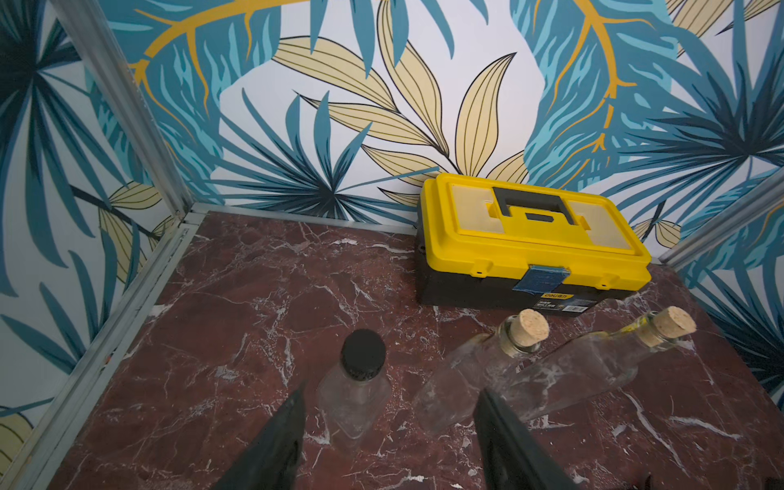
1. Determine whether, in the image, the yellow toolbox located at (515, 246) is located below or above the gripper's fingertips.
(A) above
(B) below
A
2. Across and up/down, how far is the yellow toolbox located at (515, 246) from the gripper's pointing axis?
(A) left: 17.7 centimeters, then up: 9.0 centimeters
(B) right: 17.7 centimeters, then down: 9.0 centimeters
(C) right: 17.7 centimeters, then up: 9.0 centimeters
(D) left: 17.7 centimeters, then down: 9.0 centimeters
B
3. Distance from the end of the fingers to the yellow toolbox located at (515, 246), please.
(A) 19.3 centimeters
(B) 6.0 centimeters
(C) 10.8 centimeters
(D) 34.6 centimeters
D
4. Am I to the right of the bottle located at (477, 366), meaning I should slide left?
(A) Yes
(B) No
B
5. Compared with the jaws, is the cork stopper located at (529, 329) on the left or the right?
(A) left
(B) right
B
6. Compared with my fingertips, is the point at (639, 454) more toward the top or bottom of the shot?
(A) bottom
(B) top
A
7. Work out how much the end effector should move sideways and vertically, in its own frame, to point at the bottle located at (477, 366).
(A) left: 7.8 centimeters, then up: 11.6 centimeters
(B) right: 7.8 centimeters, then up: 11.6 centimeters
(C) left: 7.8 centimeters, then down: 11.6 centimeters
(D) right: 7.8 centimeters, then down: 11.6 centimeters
D
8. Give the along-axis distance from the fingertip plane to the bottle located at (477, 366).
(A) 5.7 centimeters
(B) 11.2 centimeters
B
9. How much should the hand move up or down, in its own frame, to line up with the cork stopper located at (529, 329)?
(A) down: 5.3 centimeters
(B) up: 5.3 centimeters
A
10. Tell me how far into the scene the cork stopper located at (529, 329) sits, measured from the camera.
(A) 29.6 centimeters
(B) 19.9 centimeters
B
